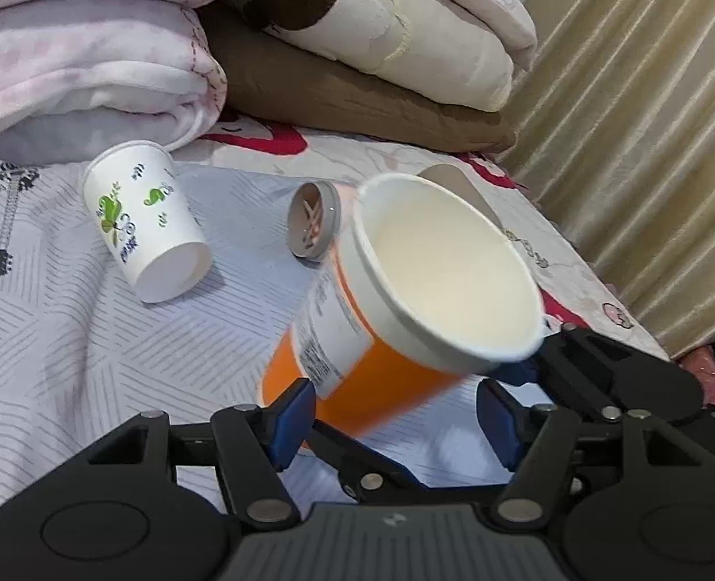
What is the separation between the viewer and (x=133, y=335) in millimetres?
218

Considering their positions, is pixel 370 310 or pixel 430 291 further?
pixel 430 291

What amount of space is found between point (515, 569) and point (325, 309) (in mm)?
106

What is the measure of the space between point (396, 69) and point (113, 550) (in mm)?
633

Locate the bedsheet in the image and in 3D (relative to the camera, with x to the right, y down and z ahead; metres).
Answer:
[44,346], at (-0.166, 0.030, 0.178)

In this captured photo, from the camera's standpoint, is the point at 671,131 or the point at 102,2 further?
the point at 671,131

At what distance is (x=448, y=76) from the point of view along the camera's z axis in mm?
612

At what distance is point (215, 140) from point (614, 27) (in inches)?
47.00

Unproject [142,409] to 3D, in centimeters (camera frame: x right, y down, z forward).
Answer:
(-11.1, 6.0, 19.2)

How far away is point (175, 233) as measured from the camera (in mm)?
218

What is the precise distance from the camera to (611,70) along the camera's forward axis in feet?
3.076

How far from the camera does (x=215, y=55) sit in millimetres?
431

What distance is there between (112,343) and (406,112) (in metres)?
0.574

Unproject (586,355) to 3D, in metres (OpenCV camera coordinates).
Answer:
(0.101, 0.029, 0.167)

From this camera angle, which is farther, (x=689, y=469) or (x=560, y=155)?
(x=560, y=155)

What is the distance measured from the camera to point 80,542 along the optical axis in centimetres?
4.6

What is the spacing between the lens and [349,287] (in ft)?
0.423

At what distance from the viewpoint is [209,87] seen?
348 millimetres
